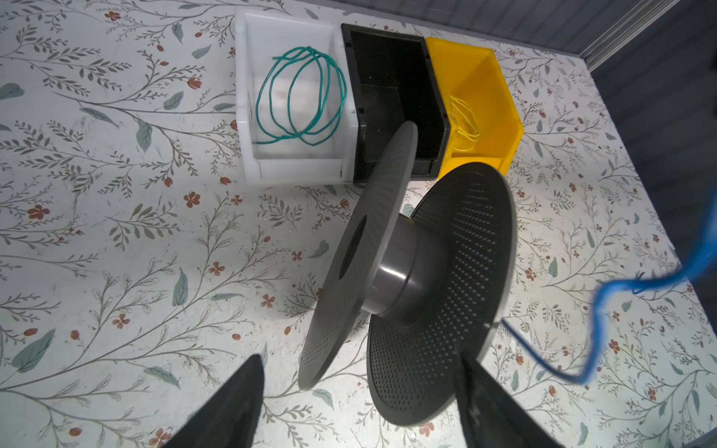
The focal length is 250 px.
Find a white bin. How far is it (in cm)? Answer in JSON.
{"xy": [287, 162], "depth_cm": 27.6}
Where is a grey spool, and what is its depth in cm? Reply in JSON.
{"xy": [424, 269], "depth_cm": 16.4}
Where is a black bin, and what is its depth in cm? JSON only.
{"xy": [397, 95], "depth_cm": 40.8}
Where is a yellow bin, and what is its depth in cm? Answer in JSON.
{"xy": [486, 126], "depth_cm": 39.8}
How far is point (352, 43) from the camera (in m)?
0.33
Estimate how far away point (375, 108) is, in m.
0.39
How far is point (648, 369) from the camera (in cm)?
38.4
